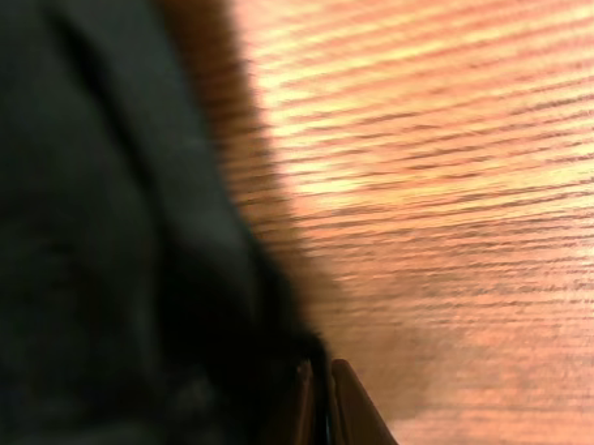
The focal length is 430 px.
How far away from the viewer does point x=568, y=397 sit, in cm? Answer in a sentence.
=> The depth of point x=568, y=397 is 10.3 centimetres.
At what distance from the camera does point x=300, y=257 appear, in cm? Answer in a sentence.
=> The camera is separated from point x=300, y=257 by 10.4 centimetres.
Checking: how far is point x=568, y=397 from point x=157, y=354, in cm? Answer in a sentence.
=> The vector from point x=568, y=397 to point x=157, y=354 has a length of 10.8 centimetres.
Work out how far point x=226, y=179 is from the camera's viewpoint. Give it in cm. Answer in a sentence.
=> The estimated depth of point x=226, y=179 from the camera is 9.8 centimetres.
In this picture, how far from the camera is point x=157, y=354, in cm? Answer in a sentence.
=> Point x=157, y=354 is at a depth of 11.6 centimetres.
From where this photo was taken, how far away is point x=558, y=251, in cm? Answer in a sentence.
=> In this image, the depth of point x=558, y=251 is roughly 8.8 centimetres.
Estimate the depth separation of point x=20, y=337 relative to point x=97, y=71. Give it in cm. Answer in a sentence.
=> The distance from the camera to point x=20, y=337 exceeds that to point x=97, y=71 by 3.1 centimetres.
